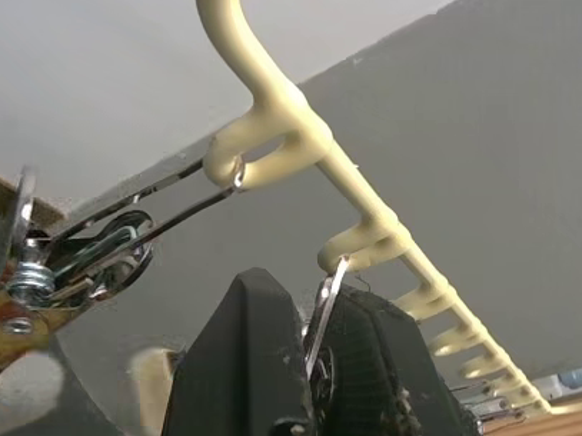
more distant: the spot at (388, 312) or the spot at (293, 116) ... The spot at (293, 116).
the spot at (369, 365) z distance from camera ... 7.3 centimetres.
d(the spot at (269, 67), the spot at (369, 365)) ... 6.5 centimetres.
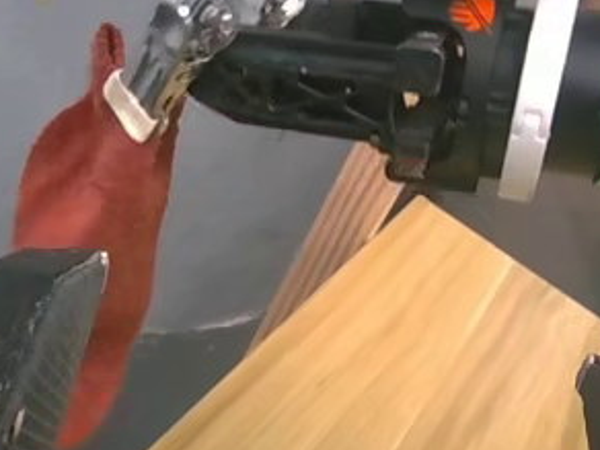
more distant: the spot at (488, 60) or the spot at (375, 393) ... The spot at (375, 393).
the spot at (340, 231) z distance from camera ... 56.5 centimetres.
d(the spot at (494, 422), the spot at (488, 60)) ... 31.3 centimetres.
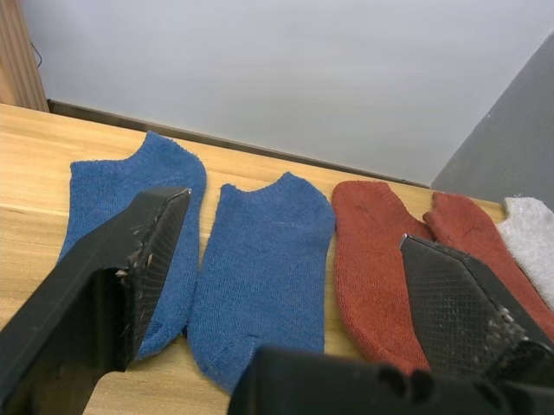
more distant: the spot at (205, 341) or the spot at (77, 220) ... The spot at (77, 220).
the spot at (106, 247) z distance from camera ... 6.4 centimetres.
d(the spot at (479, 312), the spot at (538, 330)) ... 1.0 centimetres.
